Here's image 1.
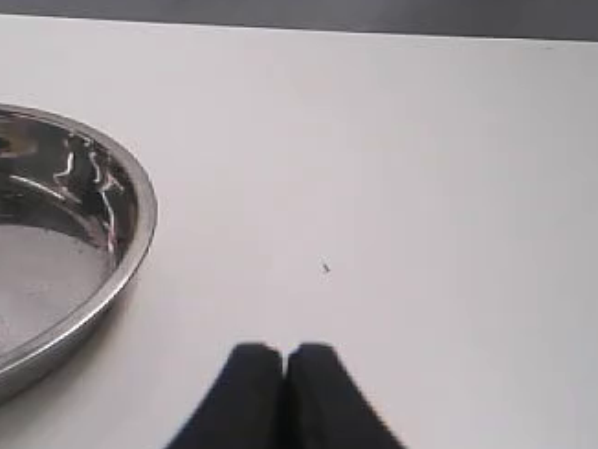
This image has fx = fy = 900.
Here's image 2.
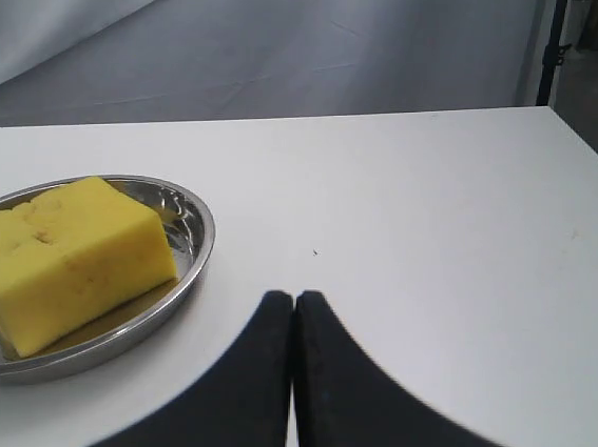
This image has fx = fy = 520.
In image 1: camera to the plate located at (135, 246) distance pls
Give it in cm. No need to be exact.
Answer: 38cm
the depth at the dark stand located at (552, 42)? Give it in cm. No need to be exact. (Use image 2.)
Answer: 101cm
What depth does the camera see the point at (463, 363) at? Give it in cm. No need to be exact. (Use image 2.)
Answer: 34cm
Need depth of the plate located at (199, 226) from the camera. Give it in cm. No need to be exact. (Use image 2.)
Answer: 42cm
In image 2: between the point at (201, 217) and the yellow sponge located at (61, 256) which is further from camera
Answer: the point at (201, 217)
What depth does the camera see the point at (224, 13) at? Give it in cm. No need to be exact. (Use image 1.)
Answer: 117cm
